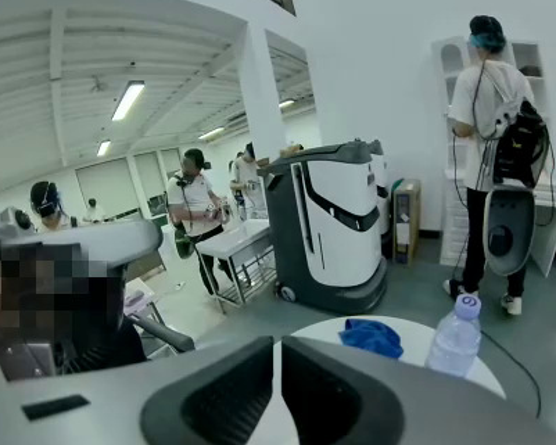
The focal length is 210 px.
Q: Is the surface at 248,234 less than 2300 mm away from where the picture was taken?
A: Yes.
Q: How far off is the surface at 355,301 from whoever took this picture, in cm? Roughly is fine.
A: 118 cm.
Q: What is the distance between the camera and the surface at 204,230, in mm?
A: 1947 mm.
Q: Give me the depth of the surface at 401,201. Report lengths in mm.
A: 1470 mm.
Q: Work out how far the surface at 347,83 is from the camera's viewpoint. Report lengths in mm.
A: 1958 mm.
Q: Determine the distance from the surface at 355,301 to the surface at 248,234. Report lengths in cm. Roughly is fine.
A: 96 cm.
